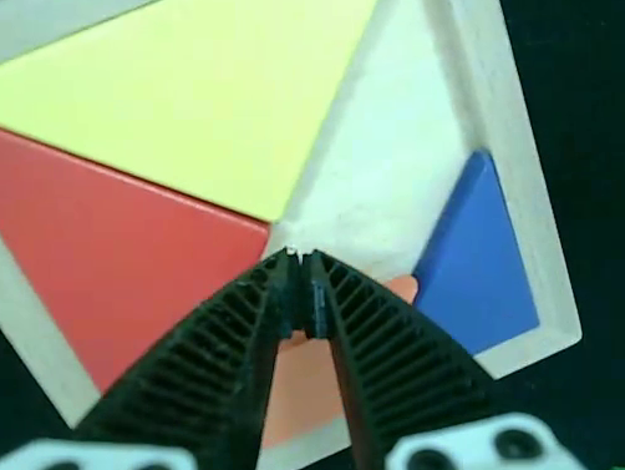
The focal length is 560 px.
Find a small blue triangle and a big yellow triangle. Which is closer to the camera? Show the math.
Small blue triangle: at (471, 262), depth ~ 14.4 cm
Big yellow triangle: at (202, 87), depth ~ 12.0 cm
Comparison: 12.0 < 14.4
Answer: big yellow triangle
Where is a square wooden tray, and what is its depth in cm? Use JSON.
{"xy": [509, 126], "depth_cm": 13.7}
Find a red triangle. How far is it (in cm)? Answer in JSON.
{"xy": [91, 262], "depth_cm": 12.7}
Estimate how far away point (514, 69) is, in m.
0.133
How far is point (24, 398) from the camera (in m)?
0.137
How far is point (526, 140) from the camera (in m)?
0.138
